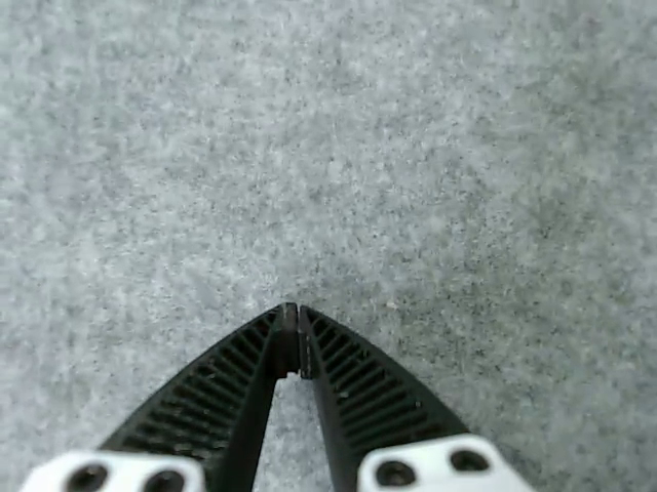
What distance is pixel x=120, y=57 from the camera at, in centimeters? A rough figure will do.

About 12cm.

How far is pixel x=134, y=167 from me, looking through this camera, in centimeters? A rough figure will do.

It's roughly 12cm from the lens.

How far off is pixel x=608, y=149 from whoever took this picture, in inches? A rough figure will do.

4in from the camera.

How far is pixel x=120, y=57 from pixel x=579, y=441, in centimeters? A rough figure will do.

Straight line: 15cm.

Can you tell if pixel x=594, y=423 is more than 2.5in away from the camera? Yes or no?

yes

